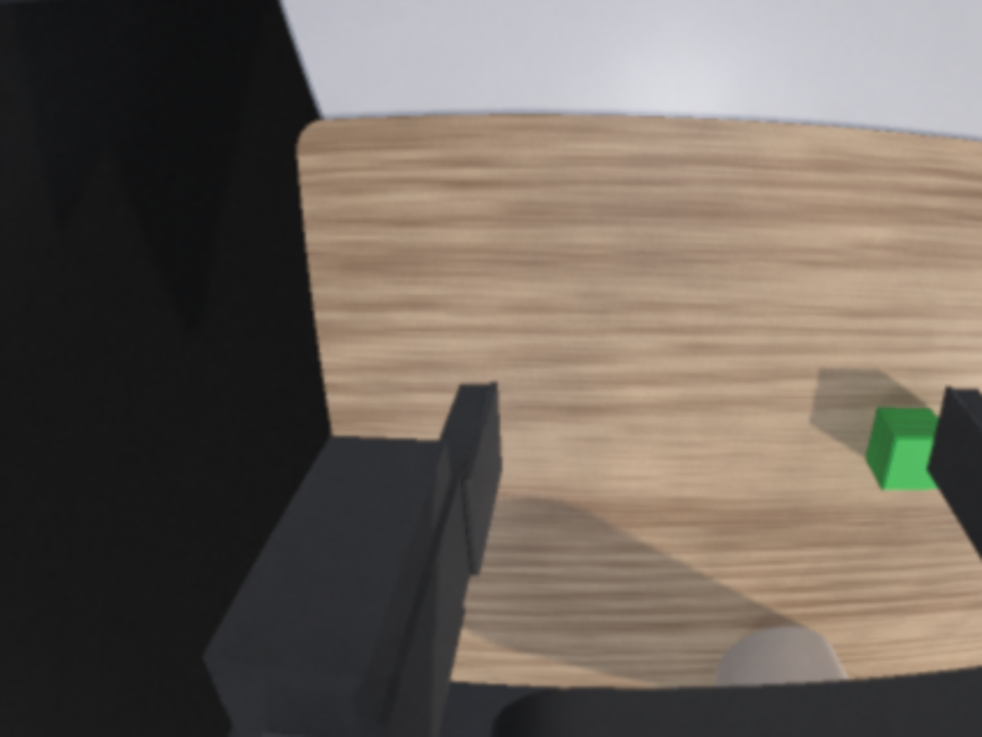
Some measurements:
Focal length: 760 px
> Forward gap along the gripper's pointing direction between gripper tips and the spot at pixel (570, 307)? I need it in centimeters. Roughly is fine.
13 centimeters
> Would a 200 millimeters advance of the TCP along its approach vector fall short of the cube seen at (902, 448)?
no
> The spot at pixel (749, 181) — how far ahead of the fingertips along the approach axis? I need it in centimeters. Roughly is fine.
12 centimeters
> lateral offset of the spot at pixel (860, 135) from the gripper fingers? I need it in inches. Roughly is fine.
2 inches to the right
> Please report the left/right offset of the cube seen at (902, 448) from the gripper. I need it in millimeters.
81 millimeters to the right
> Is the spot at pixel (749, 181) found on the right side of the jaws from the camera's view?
yes
